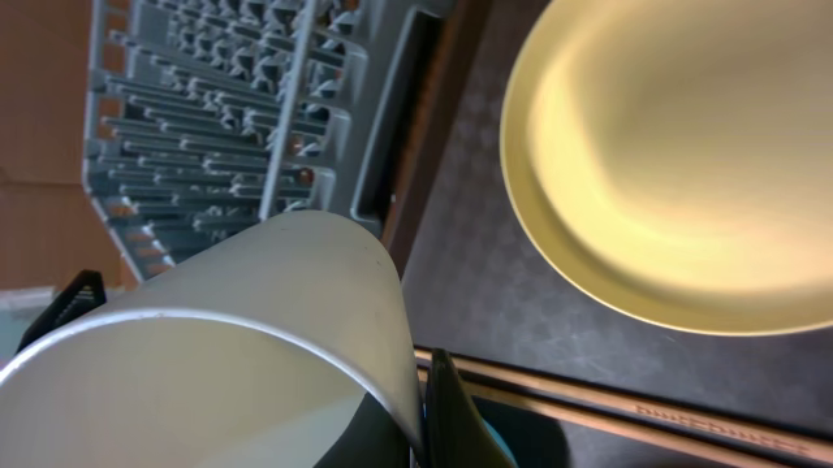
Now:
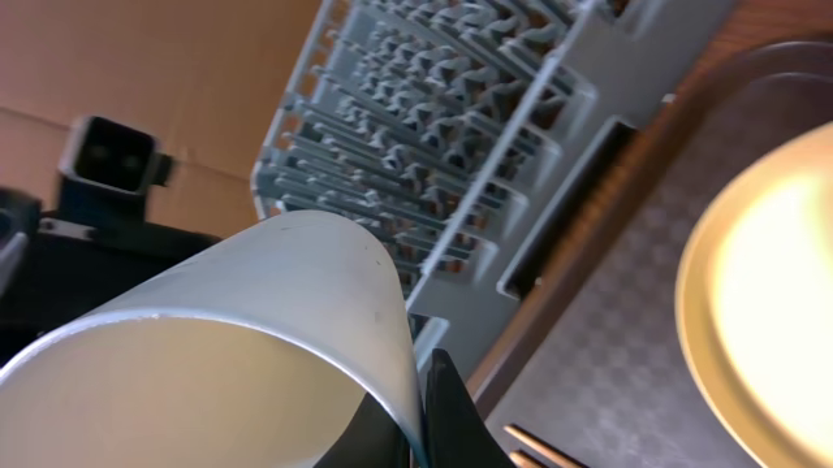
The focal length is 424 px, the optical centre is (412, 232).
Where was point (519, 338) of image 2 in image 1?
hidden
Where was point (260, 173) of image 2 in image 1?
[91, 172]
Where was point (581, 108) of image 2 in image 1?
[374, 3]
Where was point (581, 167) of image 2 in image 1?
[396, 68]
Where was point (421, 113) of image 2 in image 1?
[243, 60]
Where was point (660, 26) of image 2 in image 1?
out of view
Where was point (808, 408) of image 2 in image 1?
[621, 236]
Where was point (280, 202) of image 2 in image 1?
[125, 197]
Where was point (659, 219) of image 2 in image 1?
[479, 102]
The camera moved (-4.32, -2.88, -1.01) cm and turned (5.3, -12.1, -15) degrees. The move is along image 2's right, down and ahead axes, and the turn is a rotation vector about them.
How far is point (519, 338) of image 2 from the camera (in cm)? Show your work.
In image 1: hidden, so can't triangulate
Estimated depth: about 33.0 cm
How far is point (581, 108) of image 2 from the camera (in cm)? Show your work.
In image 1: (374, 3)
Lens distortion: small
Without the rotation = (374, 3) rotated by (-5.3, 12.1, 15) degrees = (517, 57)
Shift in x = 517 - 581 = -64 px
Pixels from centre = 517 - 412 = 105 px
Depth = (focal length * move right - pixels from centre * move ahead) / shift = (424 * (-4.32) - 105 * (-1.01)) / (-64) = (-1831.68 - (-106.05)) / (-64) = -1725.63 / (-64) = 27.0 cm
